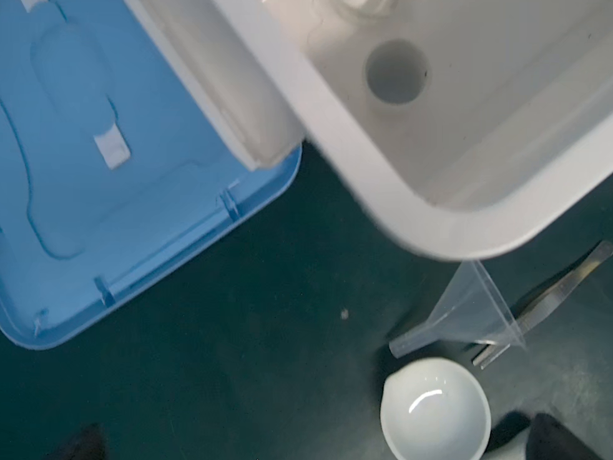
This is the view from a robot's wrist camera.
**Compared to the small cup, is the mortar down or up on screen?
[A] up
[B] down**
[B]

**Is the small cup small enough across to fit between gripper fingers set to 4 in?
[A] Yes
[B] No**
[A]

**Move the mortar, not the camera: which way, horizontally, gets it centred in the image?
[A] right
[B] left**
[B]

